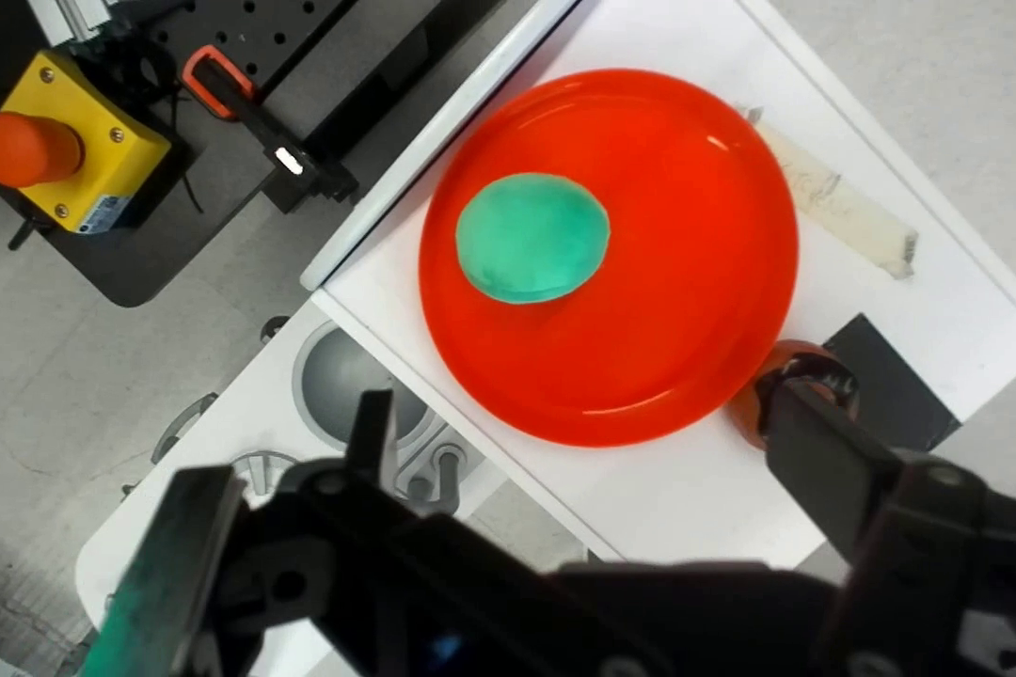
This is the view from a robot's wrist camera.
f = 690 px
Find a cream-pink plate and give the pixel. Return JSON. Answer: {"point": null}
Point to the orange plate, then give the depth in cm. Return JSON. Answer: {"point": [670, 292], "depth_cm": 35.2}
